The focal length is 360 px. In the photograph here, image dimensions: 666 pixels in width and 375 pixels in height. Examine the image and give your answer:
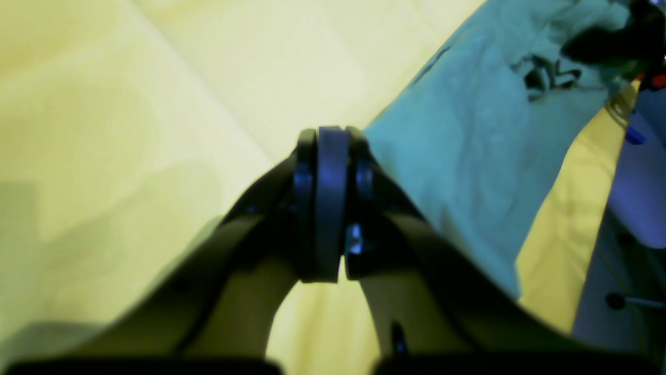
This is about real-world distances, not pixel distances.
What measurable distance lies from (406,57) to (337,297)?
205 mm

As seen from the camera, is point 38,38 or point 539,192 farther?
point 539,192

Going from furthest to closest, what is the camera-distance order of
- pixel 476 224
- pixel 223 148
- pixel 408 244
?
pixel 476 224, pixel 223 148, pixel 408 244

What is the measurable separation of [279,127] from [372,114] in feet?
0.251

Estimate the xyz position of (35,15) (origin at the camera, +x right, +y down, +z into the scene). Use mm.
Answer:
(-143, -83, 166)

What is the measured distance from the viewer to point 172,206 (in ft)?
0.576

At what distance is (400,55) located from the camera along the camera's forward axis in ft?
0.985

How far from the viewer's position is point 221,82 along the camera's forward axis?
0.691 ft

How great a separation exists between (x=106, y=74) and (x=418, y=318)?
0.186m

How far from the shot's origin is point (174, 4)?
20.9cm

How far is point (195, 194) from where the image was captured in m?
0.183

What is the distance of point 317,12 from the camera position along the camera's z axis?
0.266m

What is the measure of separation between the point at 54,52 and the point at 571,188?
0.439 meters

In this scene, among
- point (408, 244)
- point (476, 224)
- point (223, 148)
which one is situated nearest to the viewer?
point (408, 244)

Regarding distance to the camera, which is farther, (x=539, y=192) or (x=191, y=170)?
(x=539, y=192)

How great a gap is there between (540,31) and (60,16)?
426mm

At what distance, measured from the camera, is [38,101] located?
0.158 metres

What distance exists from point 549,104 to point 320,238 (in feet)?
1.246

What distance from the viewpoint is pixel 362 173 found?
95 millimetres

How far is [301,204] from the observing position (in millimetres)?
96

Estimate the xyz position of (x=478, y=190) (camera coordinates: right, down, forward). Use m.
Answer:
(0.119, 0.002, 0.298)

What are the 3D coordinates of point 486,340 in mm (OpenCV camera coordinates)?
(22, 22, 54)

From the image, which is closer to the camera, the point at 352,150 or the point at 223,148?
the point at 352,150
